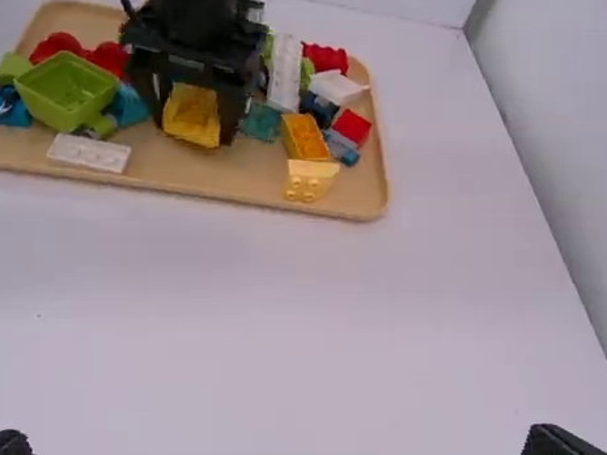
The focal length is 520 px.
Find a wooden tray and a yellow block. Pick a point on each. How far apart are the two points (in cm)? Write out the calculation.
Wooden tray: at (243, 171), depth ≈ 48.5 cm
Yellow block: at (191, 111), depth ≈ 46.3 cm
Gap across the image ≈ 6.8 cm
Depth gap = 48.5 - 46.3 = 2.2 cm
Total distance = √(gap across the image² + depth gap²) = √(6.8² + 2.2²) = 7.1 cm
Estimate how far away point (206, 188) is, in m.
0.453
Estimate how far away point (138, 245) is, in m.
0.416
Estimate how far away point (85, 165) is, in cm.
43.6
